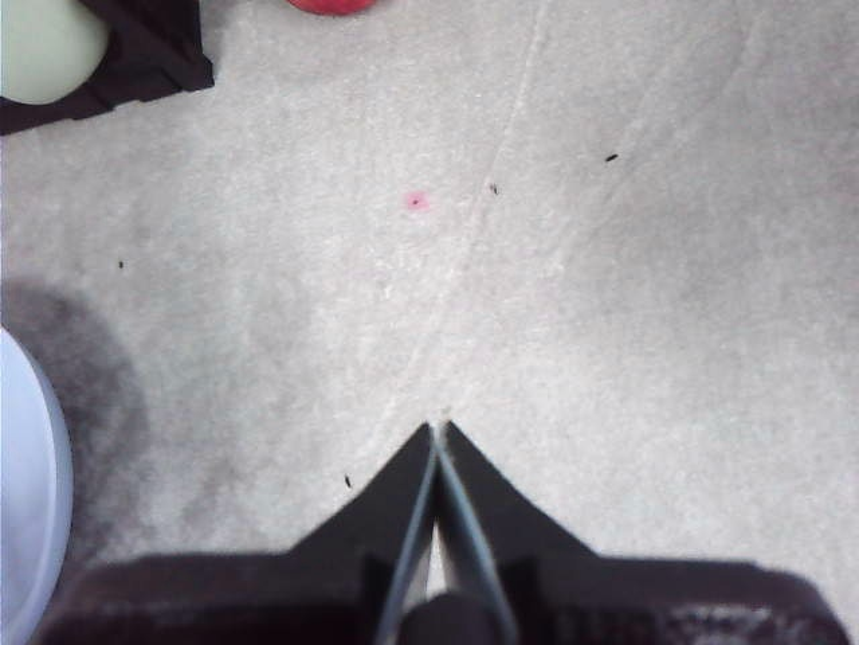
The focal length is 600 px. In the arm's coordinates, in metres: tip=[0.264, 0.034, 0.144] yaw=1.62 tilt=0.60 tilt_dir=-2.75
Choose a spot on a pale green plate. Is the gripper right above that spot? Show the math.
Pale green plate: pixel (47, 46)
Spot straight below the gripper: (507, 437)
Gap right in the picture ≈ -0.174 m
Gap up in the picture ≈ 0.153 m
Picture right, in the arm's axes = (cos(yaw), sin(yaw)) = (cos(1.62), sin(1.62)) = (-0.049, 0.999)
Picture up, in the arm's axes = (-sin(yaw), cos(yaw)) = (-0.999, -0.049)
Move = gap right × picture right + gap up × picture up = -0.174 × (-0.049, 0.999) + 0.153 × (-0.999, -0.049) = (-0.144, -0.181) m
Target = tip + move = (0.264, 0.034) + (-0.144, -0.181) = (0.120, -0.147) m
Length of the move = √((-0.144)² + (-0.181)²) = 0.231 m
Lined up (within 0.02 m)? 0.231 ≥ 0.02, so no
